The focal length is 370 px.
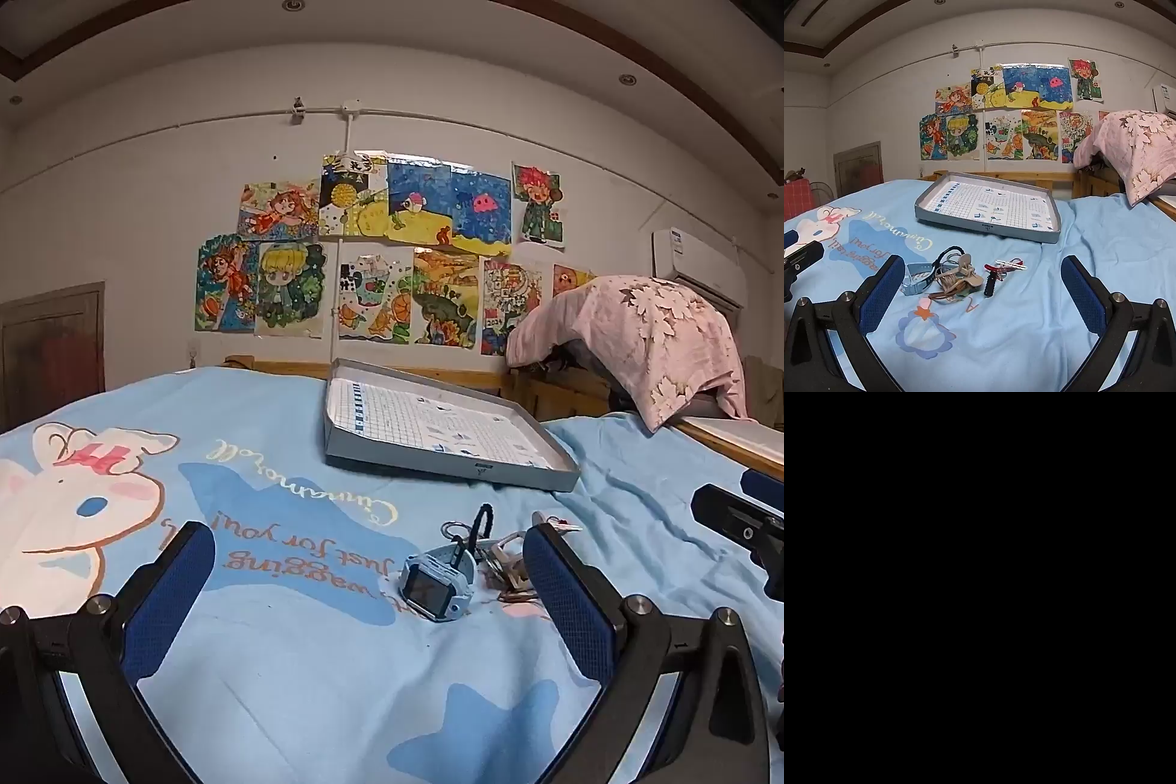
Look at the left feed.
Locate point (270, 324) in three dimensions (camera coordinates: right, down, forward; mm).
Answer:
(-444, -252, 1300)

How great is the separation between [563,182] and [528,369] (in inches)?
35.11

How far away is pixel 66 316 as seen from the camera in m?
1.17

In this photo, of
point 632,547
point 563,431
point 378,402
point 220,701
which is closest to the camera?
point 220,701

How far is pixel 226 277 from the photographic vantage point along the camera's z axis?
1250mm

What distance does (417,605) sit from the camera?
23.0cm

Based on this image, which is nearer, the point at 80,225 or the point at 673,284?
the point at 673,284

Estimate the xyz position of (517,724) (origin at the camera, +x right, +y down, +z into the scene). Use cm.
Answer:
(6.5, 15.9, 11.9)

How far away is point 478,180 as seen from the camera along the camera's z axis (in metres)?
1.29

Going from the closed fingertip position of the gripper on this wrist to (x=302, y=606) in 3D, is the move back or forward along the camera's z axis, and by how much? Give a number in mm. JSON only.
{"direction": "forward", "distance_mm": 56}

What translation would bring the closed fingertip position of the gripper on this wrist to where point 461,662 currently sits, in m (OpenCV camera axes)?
(0.050, 0.107, 0.040)

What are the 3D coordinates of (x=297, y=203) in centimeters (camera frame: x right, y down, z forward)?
(-34.2, -71.3, 123.5)

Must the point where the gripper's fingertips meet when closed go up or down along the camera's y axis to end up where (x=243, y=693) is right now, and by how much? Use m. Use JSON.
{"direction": "down", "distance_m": 0.087}

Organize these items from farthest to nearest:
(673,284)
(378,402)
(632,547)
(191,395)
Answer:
1. (673,284)
2. (378,402)
3. (191,395)
4. (632,547)

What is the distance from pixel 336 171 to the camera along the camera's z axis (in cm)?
123.0

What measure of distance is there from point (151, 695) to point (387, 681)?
120 mm

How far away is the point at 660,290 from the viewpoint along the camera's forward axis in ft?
2.37

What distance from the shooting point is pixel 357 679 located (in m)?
0.14

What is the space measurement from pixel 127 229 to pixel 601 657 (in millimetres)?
1748

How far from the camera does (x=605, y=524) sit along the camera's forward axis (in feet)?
1.10

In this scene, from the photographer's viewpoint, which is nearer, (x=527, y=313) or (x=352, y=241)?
(x=352, y=241)

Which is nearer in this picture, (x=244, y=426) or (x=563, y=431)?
(x=244, y=426)

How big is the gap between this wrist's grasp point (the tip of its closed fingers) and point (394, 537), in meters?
0.20

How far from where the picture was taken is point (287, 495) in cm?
32.3

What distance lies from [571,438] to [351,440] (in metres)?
0.42

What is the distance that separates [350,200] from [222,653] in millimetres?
1406

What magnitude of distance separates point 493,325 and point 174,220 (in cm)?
133.9
